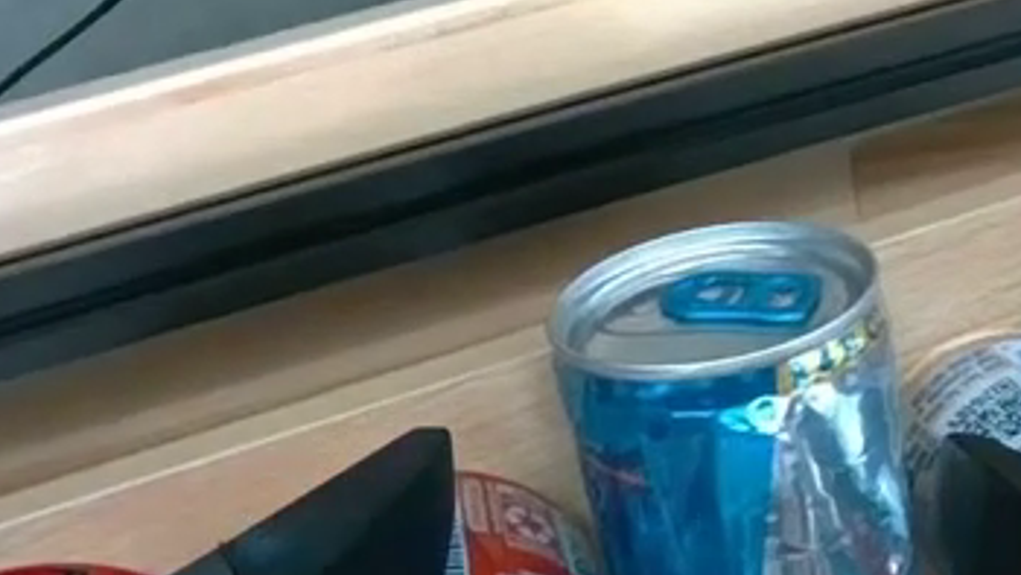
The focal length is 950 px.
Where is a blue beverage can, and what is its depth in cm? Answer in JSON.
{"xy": [724, 357], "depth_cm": 13.0}
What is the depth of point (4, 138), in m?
0.179
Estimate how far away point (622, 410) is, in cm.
13.3
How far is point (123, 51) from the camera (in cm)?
89.3
